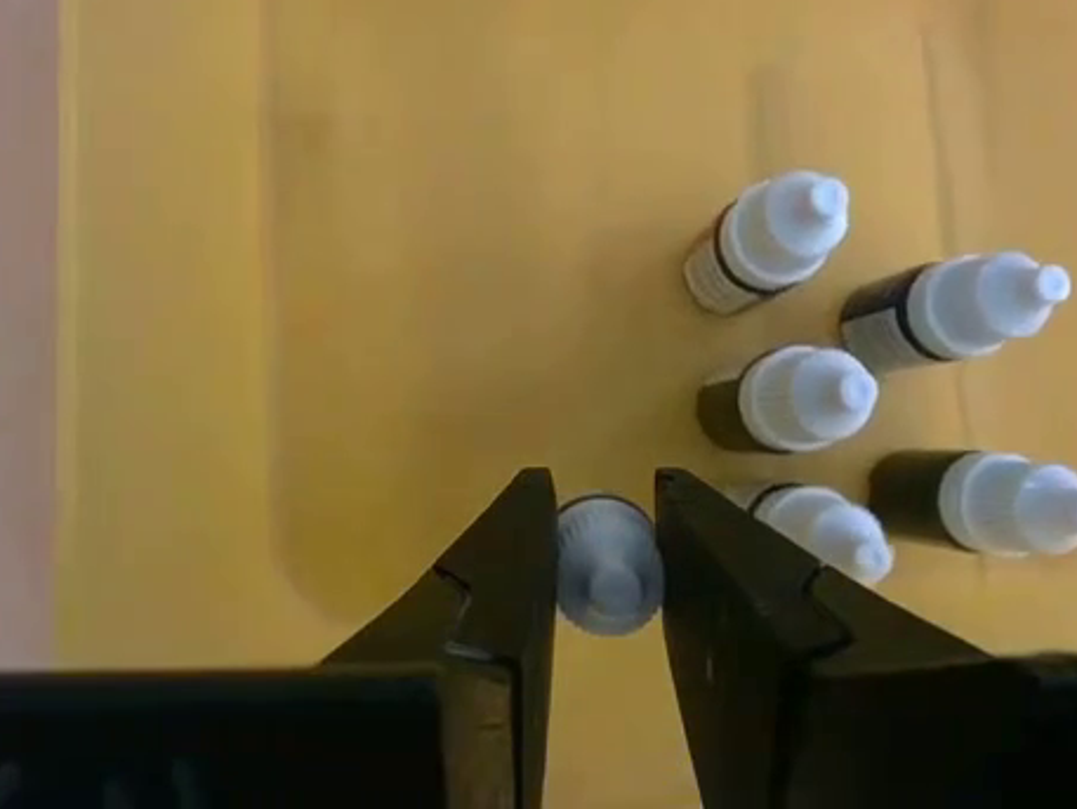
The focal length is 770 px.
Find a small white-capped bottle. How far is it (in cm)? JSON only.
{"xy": [771, 241], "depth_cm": 12.1}
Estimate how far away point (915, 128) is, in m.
0.17
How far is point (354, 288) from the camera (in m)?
0.15
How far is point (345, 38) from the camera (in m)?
0.16
